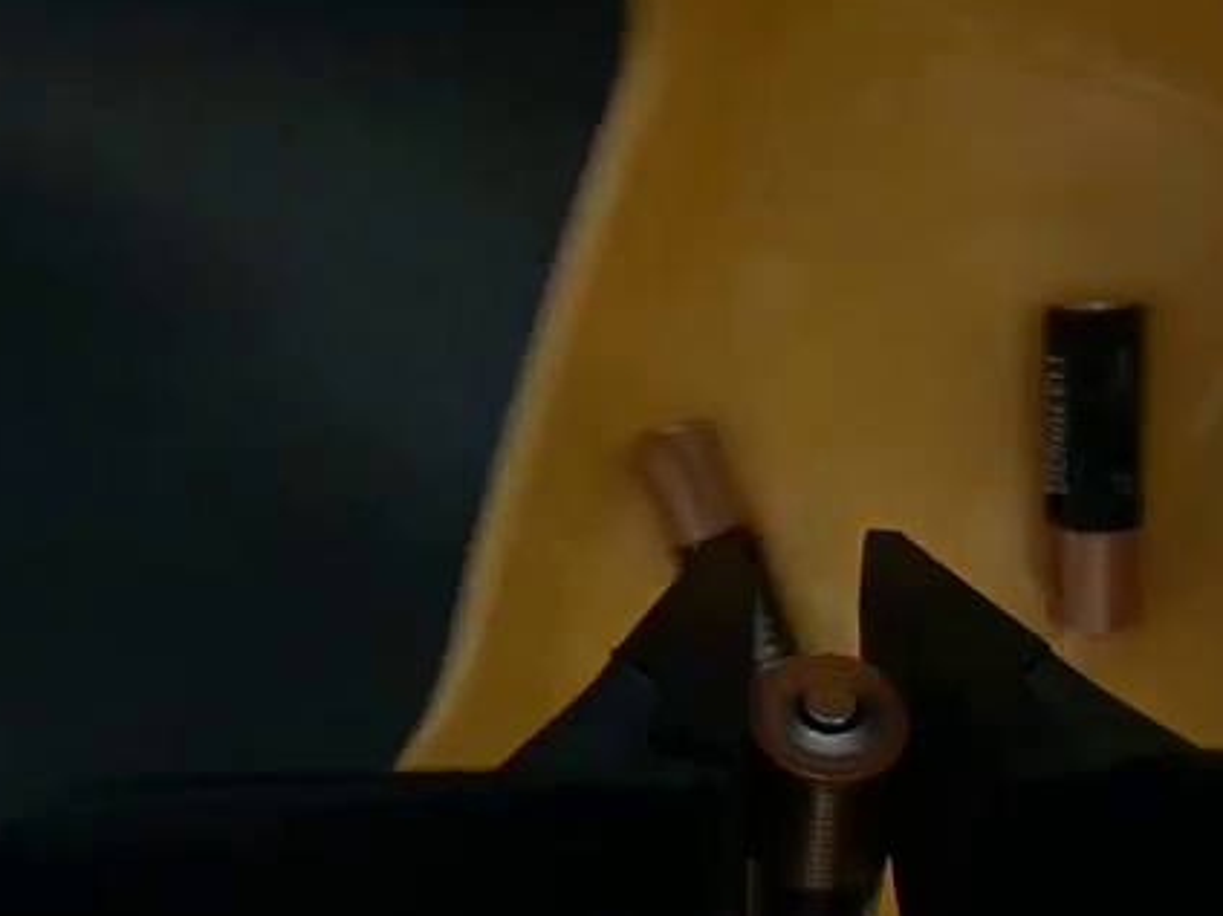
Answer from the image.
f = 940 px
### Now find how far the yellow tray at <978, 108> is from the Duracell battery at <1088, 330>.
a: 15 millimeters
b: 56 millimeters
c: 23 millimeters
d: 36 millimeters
d

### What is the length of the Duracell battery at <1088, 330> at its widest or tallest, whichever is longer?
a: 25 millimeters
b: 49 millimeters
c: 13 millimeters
b

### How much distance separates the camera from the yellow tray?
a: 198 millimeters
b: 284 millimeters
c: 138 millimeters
c

